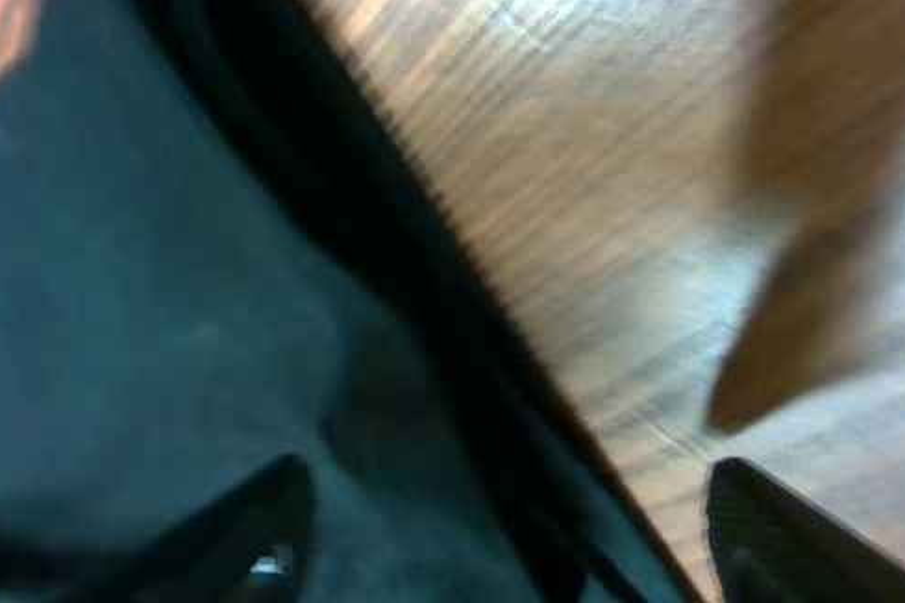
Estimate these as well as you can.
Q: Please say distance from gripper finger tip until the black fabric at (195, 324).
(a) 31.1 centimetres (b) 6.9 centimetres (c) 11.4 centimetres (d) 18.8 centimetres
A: b
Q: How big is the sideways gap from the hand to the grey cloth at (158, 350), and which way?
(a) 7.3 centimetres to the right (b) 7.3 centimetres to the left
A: b
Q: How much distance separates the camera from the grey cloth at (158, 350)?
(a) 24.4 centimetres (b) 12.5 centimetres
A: b
